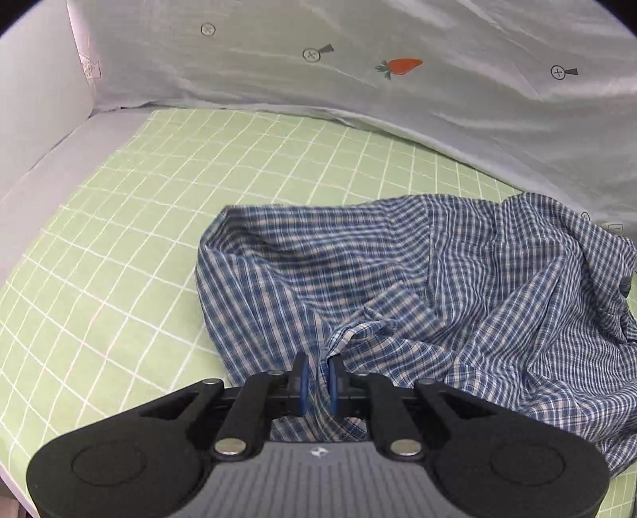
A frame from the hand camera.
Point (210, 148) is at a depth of 37.4 cm.
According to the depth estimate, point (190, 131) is 40.1 cm from the camera.
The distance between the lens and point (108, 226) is 28.4 cm.
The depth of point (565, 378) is 23.1 cm.
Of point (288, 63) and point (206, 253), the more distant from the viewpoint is point (288, 63).
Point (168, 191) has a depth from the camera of 32.0 cm.
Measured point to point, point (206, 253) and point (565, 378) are 37.7 cm apart.
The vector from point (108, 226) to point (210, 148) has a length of 18.2 cm.
